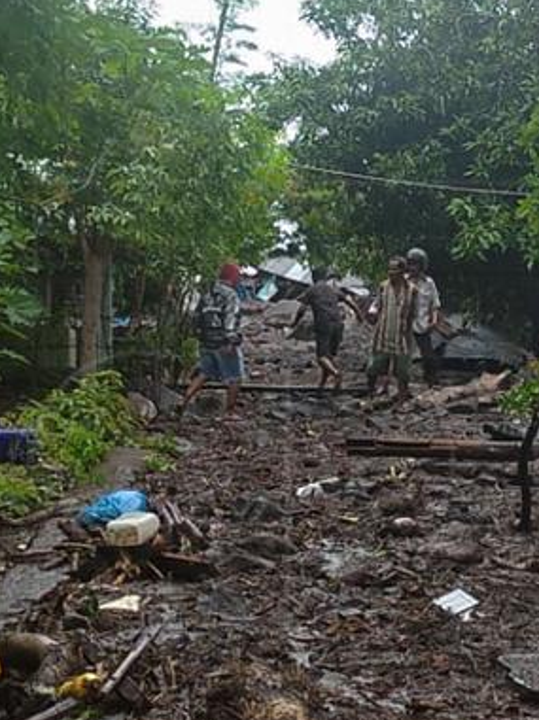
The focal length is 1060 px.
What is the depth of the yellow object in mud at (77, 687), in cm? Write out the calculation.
Edge pixels: (56, 694), (104, 679)
True span ≈ 16.4 cm
Apparent span = √((104 - 56)² + (694 - 679)²) = 50 px
Depth = focal length · true span / apparent span = 1060 · 16.4 / 50 = 347.7 cm
